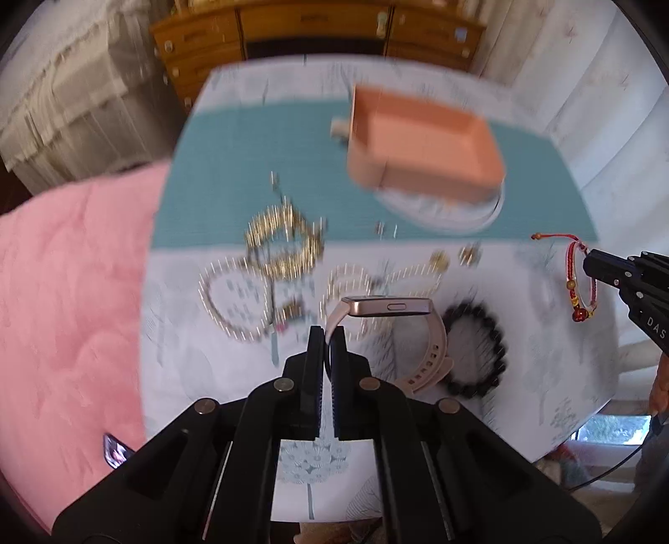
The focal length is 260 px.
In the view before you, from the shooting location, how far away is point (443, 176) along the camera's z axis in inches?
8.12

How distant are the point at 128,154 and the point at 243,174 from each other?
3.754 feet

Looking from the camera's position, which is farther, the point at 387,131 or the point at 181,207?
the point at 387,131

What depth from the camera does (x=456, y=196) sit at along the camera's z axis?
0.754 feet

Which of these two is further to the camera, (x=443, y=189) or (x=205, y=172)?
(x=205, y=172)

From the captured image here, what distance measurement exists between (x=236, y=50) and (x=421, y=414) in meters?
1.036

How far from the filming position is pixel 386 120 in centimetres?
29.0

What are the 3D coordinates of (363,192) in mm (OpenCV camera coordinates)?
(36, -71, 253)

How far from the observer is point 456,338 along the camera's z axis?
0.202 metres

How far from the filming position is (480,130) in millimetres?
244

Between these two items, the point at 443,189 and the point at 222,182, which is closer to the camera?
the point at 443,189

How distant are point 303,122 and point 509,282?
1.002 ft

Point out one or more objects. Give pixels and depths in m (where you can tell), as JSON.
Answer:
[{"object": "pink watch", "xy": [387, 308]}, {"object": "black bead bracelet", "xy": [477, 352]}, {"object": "gold hair comb", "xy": [284, 247], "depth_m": 0.230}, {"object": "pink blanket", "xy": [71, 314]}]

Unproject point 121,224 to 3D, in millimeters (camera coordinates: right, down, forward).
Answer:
(-402, -74, 378)

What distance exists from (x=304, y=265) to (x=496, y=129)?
1.236 ft

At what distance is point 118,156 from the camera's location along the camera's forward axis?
2.880ft

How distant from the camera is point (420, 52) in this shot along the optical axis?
64.3 cm

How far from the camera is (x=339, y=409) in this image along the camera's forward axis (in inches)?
2.69
